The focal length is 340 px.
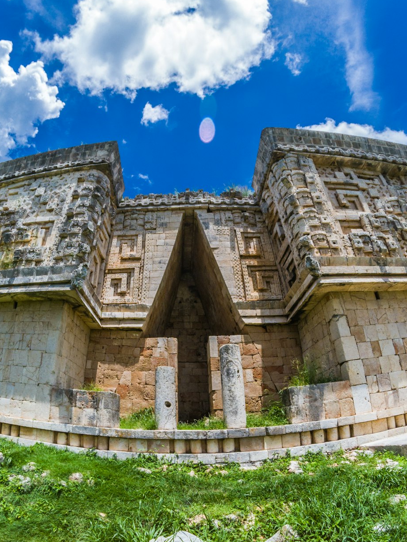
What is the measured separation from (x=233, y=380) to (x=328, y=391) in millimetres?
1829

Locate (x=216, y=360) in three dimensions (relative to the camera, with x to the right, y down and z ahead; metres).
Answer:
(0.31, 2.24, 8.50)

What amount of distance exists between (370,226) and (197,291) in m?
7.05

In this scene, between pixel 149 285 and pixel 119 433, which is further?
pixel 149 285

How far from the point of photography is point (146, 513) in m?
3.70

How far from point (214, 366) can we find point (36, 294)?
4544 millimetres

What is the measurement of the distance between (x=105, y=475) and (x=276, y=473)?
2509 millimetres

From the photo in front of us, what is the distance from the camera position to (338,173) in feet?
32.8

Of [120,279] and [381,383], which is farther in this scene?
[120,279]

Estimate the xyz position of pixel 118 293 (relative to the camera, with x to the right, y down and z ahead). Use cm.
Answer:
(-245, 66, 981)

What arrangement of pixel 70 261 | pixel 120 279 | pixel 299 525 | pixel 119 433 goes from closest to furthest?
pixel 299 525, pixel 119 433, pixel 70 261, pixel 120 279

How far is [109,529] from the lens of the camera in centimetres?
321

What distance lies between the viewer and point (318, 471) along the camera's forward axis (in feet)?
16.2

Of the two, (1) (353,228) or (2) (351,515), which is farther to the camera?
(1) (353,228)

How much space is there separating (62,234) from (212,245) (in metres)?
4.19

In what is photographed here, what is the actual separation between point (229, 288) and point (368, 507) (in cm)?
651

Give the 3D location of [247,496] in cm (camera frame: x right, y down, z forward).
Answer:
(54, 278, 418)

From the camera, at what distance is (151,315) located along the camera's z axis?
9699 mm

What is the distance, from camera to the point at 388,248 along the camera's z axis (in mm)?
8530

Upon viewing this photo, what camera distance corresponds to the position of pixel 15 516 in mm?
3774

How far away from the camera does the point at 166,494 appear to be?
423cm

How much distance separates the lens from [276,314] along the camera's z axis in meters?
9.29

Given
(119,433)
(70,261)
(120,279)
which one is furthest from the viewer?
(120,279)
